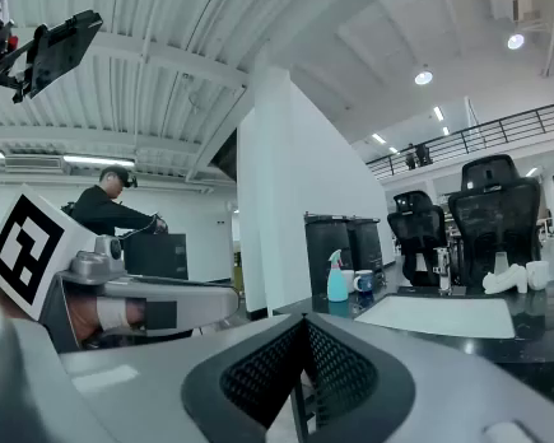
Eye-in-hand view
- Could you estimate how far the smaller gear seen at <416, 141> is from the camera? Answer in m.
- Not found
